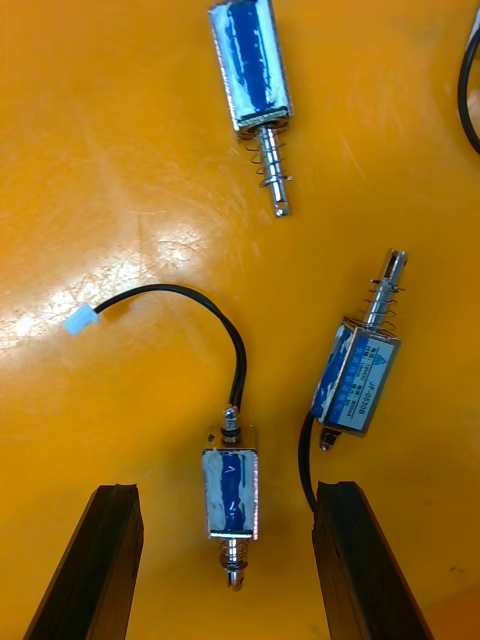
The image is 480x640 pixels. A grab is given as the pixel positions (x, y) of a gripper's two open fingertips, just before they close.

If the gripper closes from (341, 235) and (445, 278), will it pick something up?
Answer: No

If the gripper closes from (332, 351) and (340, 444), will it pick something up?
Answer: No

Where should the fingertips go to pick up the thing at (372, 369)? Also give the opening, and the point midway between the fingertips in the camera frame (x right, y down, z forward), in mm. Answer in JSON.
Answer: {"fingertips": [[304, 318], [419, 358]], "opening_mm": 37, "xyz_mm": [39, 8, 116]}

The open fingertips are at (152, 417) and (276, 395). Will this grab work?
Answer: No

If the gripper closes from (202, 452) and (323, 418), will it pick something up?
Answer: No

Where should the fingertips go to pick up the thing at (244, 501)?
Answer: [[174, 502], [291, 502]]

